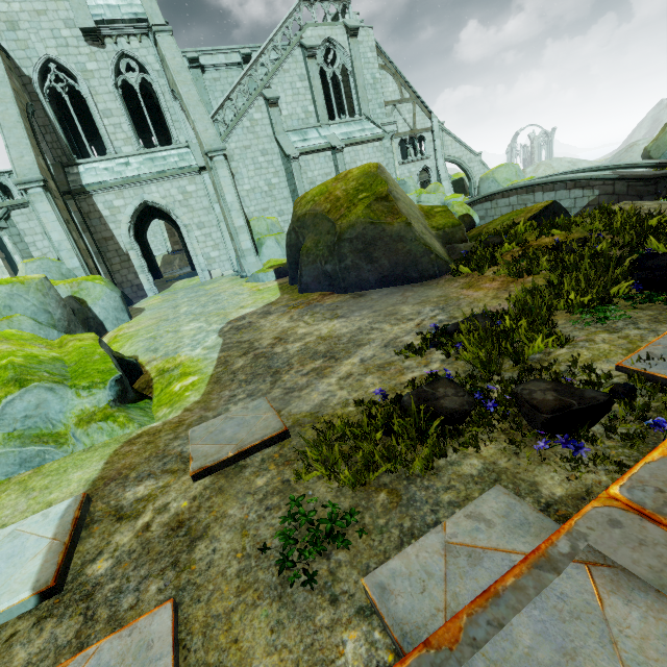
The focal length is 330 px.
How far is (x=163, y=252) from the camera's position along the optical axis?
5019cm

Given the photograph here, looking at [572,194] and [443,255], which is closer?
[443,255]

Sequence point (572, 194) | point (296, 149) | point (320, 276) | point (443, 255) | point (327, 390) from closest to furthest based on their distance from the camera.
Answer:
1. point (327, 390)
2. point (443, 255)
3. point (320, 276)
4. point (572, 194)
5. point (296, 149)

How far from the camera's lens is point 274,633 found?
1.90m

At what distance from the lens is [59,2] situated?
1510cm

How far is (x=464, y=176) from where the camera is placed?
3519 cm

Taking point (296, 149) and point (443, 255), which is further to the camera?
point (296, 149)

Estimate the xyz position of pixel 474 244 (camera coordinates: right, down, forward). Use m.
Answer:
(4.05, -2.56, 9.57)

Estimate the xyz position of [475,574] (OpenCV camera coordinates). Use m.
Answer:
(0.75, 1.27, 1.76)

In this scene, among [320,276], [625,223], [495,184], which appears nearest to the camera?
[625,223]

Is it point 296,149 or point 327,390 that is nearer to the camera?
point 327,390

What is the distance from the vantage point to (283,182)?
2167 centimetres

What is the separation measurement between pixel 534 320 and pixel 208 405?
15.5 feet

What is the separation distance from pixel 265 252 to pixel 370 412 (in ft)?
49.3

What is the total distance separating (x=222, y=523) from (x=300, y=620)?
1.05m

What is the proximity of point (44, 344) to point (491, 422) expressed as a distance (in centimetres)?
822

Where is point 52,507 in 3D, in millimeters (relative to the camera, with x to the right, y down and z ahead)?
(-2683, 1657, 3186)

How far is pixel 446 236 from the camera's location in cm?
1020

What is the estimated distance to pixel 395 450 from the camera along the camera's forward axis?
283cm

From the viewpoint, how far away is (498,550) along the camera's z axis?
1842 millimetres

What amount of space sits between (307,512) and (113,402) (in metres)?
4.32

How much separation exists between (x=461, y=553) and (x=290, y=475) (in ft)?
5.24

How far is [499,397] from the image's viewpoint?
3.29 meters
